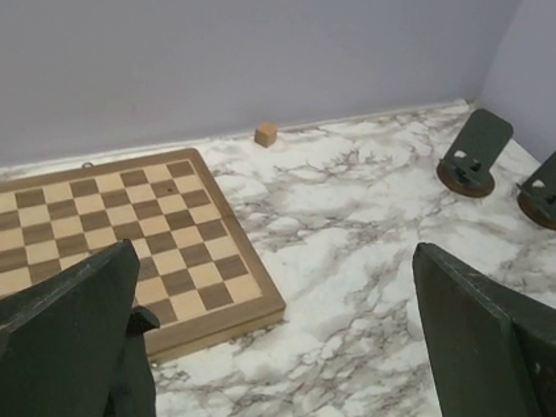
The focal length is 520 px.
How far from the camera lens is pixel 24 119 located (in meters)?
0.653

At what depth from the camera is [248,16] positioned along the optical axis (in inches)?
26.84

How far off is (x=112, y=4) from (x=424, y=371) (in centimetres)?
54.6

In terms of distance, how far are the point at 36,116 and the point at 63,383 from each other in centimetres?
62.8

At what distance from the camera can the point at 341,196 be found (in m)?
0.735

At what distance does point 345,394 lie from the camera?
521 mm

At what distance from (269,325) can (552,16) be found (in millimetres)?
706

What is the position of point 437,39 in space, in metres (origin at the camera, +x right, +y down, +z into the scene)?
(0.272, -0.288, 0.857)

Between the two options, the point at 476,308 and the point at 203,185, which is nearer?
the point at 476,308

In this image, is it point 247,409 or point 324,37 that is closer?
point 247,409

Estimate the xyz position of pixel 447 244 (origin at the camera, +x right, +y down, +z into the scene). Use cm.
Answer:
(23.2, 4.9, 69.5)

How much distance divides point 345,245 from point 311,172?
5.76 inches

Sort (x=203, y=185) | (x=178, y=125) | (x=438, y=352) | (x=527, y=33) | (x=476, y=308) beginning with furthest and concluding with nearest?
(x=527, y=33)
(x=178, y=125)
(x=203, y=185)
(x=438, y=352)
(x=476, y=308)

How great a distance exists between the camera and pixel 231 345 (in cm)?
54.3

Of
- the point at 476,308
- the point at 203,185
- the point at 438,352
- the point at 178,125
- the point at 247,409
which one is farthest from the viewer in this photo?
the point at 178,125

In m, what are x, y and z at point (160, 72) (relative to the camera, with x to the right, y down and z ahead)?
(-0.157, -0.182, 0.687)

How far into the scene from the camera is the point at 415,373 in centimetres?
54.9

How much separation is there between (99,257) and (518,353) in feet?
0.320

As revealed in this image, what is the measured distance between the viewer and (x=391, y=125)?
35.03 inches

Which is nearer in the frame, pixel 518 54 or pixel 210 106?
pixel 210 106

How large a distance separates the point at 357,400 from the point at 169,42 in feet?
1.591

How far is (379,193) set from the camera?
75.2 centimetres

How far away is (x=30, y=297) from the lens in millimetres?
104
